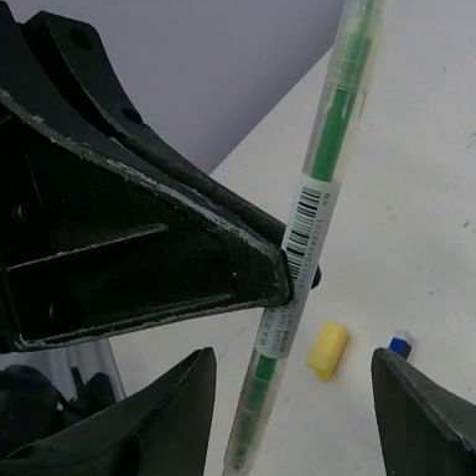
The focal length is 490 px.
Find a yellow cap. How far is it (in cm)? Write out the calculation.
Position in the image: (332, 337)
Opposite edges: (316, 374), (340, 324)
Apparent size = √((340 − 316)² + (374 − 324)²) = 55 px
Actual size ≈ 4.3 cm
Depth = focal length × actual size ÷ apparent size = 490 × 4.3 ÷ 55 = 38.3 cm
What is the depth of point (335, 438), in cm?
35.8
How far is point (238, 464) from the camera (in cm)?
14.1
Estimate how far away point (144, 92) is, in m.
0.60
